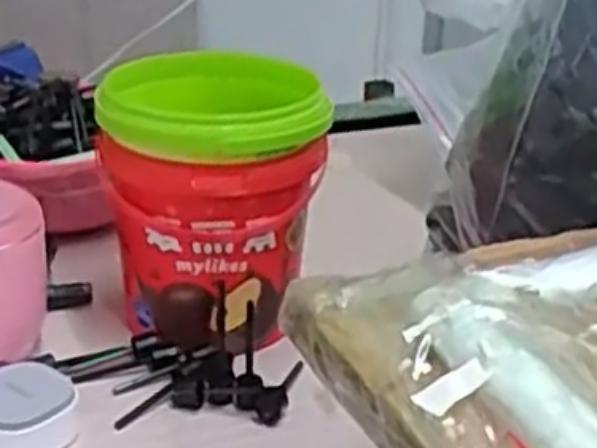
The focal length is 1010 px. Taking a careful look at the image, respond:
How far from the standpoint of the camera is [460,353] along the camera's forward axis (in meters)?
0.337

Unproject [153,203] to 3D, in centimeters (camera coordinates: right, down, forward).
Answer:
(-8.0, -1.1, 55.4)

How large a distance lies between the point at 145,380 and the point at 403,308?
24.7 centimetres

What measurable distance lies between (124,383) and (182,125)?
15.2cm

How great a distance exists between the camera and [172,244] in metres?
0.569

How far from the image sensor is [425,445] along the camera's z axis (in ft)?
1.032

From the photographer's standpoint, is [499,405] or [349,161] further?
[349,161]

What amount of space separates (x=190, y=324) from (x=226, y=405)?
0.056 metres

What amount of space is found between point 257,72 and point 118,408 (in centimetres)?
23.6

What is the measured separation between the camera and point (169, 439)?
0.531m

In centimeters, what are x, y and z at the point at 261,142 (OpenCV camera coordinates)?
(-2.0, -4.4, 54.6)

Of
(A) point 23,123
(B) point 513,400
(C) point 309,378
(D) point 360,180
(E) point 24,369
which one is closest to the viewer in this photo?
(B) point 513,400

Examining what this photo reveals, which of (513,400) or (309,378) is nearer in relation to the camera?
(513,400)

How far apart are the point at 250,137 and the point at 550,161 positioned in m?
0.155

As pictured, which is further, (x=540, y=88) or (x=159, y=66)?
(x=159, y=66)

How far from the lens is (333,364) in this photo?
1.209 ft

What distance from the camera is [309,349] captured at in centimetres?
38.2

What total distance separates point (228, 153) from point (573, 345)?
249mm

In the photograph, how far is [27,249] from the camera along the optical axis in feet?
1.812

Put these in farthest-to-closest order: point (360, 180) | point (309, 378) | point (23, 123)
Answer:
point (360, 180) > point (23, 123) > point (309, 378)

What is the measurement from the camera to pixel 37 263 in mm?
568

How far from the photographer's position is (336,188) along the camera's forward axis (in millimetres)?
894

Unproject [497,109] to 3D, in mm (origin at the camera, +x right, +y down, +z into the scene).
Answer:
(99, -57, 511)
